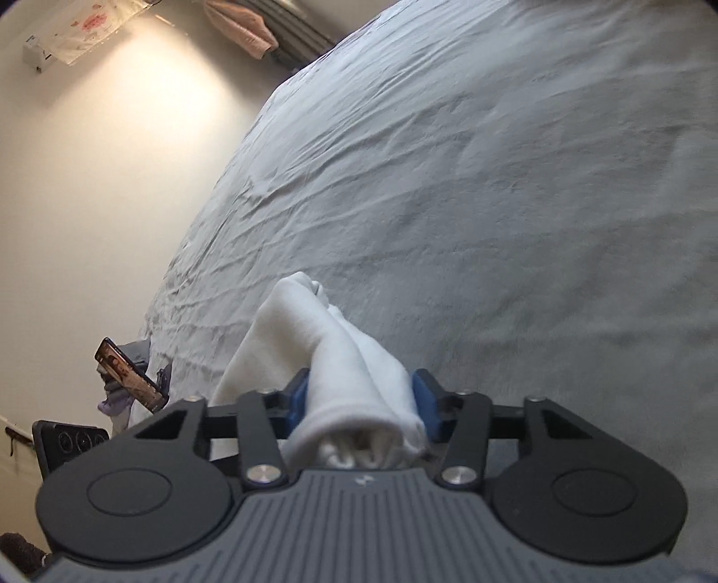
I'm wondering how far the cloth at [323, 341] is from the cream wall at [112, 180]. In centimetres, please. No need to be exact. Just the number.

201

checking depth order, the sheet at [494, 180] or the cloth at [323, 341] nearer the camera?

cloth

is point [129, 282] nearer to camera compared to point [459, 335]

no

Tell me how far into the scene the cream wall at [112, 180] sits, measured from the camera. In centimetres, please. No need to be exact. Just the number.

141

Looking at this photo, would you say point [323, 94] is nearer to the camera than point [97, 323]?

yes

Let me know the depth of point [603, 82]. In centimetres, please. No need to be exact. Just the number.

15

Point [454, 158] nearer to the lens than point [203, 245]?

yes

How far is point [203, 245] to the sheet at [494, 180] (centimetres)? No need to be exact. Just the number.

80

